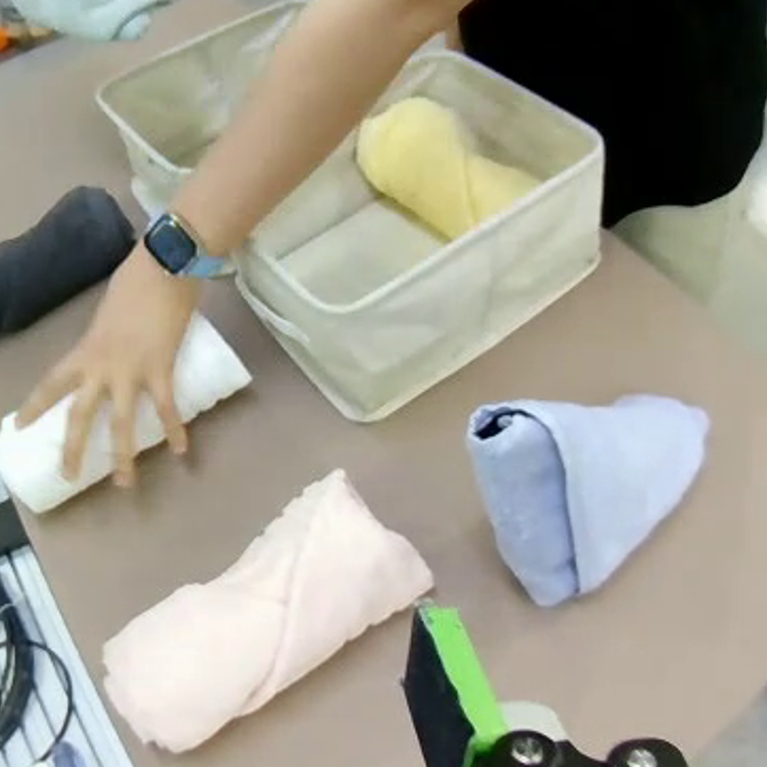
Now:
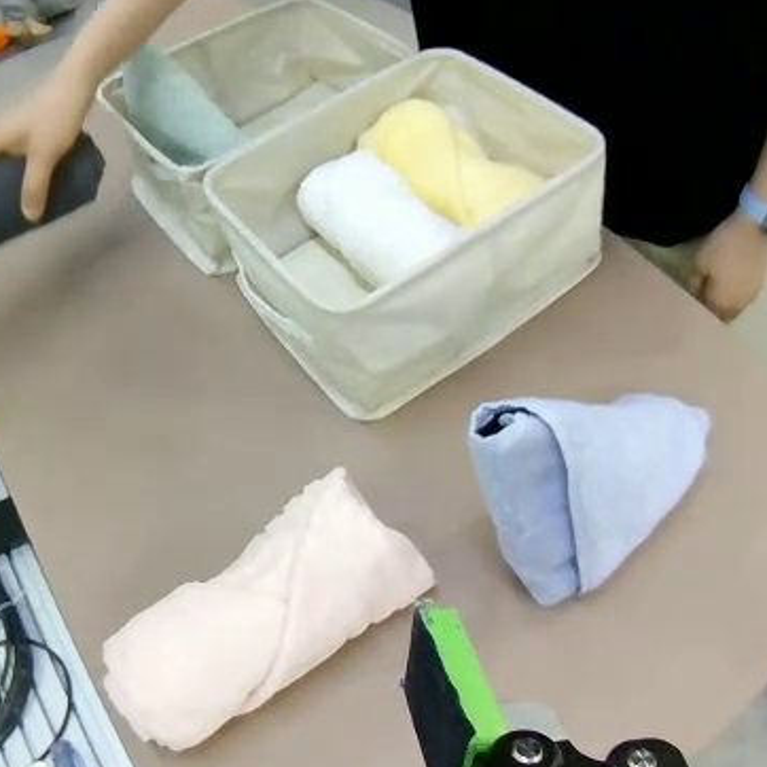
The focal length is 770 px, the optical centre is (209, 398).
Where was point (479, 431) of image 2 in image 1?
[478, 433]
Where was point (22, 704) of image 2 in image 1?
[23, 705]
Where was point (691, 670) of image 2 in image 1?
[690, 671]
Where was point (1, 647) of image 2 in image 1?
[1, 648]
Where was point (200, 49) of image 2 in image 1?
[199, 52]
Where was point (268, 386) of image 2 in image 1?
[267, 388]
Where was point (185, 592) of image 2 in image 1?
[185, 594]
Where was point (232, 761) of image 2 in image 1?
[232, 762]
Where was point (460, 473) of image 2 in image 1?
[459, 475]
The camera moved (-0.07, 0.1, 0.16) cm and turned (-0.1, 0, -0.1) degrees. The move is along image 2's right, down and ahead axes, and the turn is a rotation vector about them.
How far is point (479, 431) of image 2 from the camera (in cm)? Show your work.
Same point in image 1: (478, 433)
Lens distortion: too large to triangulate
Depth ≈ 38.6 cm
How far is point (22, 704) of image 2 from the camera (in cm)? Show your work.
Same point in image 1: (23, 705)
Lens distortion: too large to triangulate
Depth ≈ 71.3 cm
